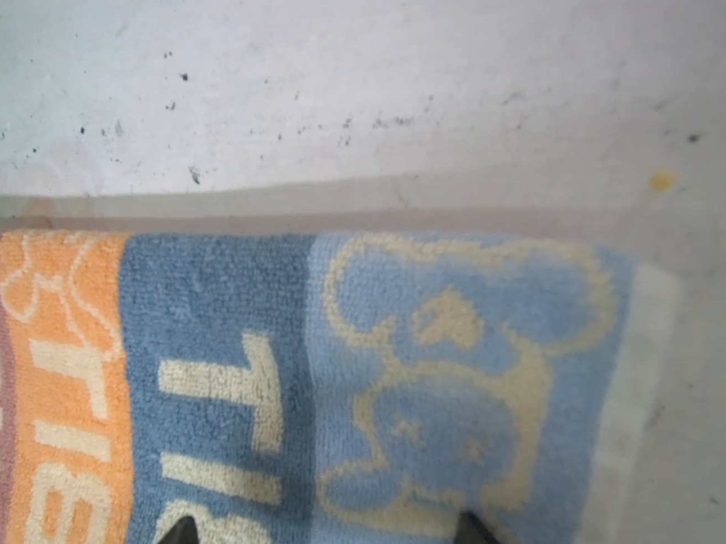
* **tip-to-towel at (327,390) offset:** 0cm to the right, 3cm up and 2cm forward
